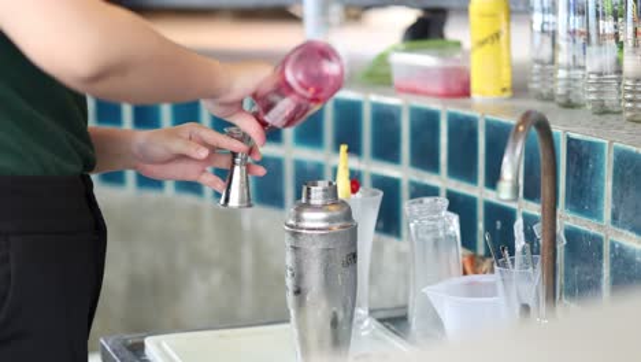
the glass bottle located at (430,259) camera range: 271 cm
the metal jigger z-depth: 249 cm
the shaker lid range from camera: 250 cm
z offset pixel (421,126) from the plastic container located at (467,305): 46 cm
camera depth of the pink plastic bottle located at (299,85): 224 cm
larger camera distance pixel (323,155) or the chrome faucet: pixel (323,155)
